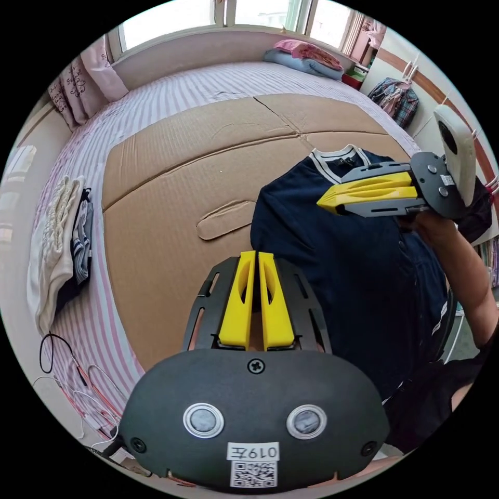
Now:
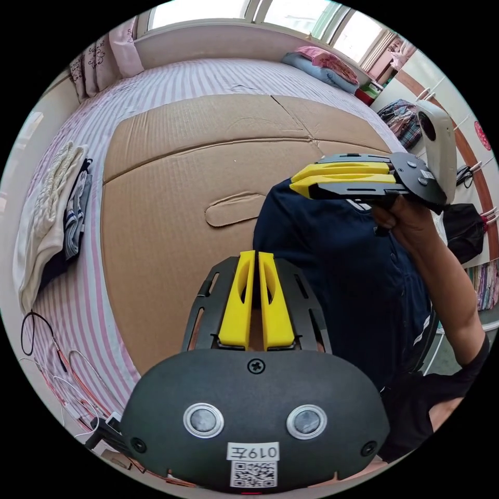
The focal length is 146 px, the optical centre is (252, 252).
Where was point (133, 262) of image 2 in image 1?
[137, 281]
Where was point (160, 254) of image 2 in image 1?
[159, 272]
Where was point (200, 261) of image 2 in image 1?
[196, 275]
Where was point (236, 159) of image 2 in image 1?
[222, 169]
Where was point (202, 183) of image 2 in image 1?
[192, 199]
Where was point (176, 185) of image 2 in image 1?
[168, 204]
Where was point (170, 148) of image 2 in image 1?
[159, 169]
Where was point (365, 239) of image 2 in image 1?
[368, 231]
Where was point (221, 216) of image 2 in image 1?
[212, 229]
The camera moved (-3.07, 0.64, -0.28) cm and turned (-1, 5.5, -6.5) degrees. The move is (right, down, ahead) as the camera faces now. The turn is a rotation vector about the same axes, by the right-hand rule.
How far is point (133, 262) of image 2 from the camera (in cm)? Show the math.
In image 1: (137, 281)
Lens distortion: too large to triangulate
Depth by eye ≈ 17.3 cm
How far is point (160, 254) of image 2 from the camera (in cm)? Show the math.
In image 1: (159, 272)
Lens distortion: too large to triangulate
Depth by eye ≈ 18.3 cm
